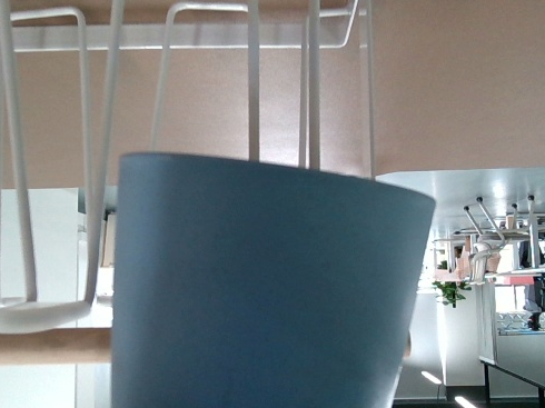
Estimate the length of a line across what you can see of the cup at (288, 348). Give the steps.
True size ≈ 6.4 cm
Edges: (113, 331), (400, 360)
Size in the image = √((400 - 113)² + (360 - 331)²) = 288 px
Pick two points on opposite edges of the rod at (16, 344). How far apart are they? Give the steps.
True size ≈ 1.1 cm
Edges: (16, 334), (17, 363)
Size in the image = √((17 - 16)² + (363 - 334)²) = 29 px
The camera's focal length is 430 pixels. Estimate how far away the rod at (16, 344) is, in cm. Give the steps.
Depth = focal length × true size / size in the image = 430 × 1.1 / 29 = 16.3 cm
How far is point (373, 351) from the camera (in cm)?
8.9
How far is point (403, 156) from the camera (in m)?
0.486
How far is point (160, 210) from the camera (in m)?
0.080
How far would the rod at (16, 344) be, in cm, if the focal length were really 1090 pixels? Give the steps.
Depth = focal length × true size / size in the image = 1090 × 1.1 / 29 = 41.3 cm
